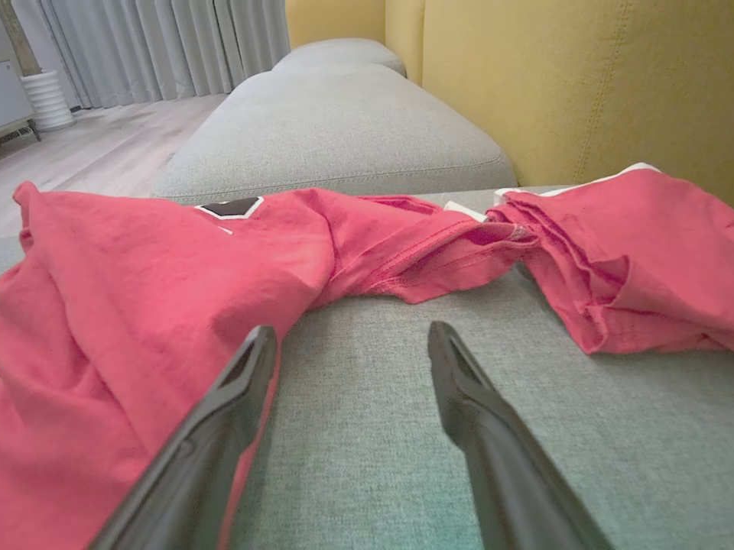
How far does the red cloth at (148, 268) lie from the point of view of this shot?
14.5 centimetres
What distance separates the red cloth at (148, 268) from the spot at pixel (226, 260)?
3.0 centimetres
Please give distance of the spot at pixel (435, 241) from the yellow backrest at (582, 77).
40.1 centimetres
